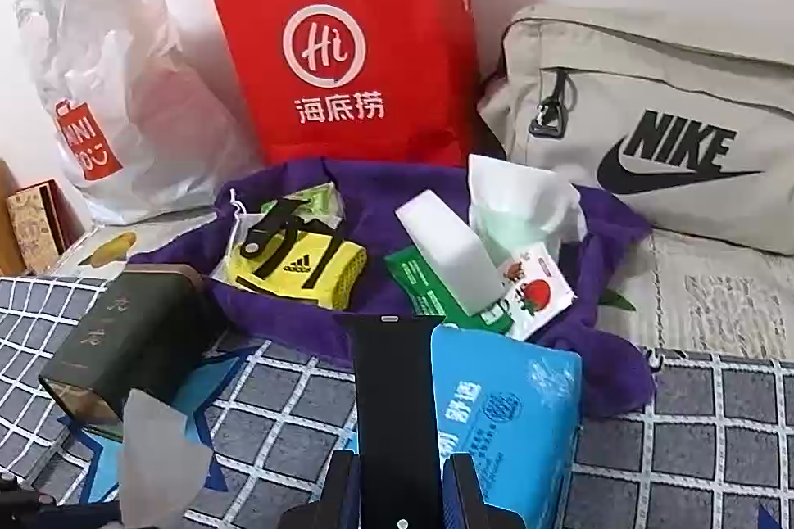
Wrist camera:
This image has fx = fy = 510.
Vertical direction of the Nike bag @ 720,142 from the red bag @ 347,23 in the frame: down
In this photo, the way the purple cloth @ 616,377 must go, left or right, to reach the white plastic bag @ 147,142 is left.
The horizontal direction the red bag @ 347,23 must move in the image to reach the Nike bag @ 720,142 is right.
To get the Nike bag @ 720,142 to the position of the white block @ 452,249, move it in camera terms 8.9 inches left, 4.1 inches down and 1.3 inches back.
The way the purple cloth @ 616,377 must go, vertically in the frame, to land at the red bag @ 347,23 is up.
In distance from the camera, the white block @ 452,249 compared with the white plastic bag @ 147,142 is closer.
The white plastic bag @ 147,142 is the target; the vertical direction the white block @ 452,249 needs to travel in the image is up.
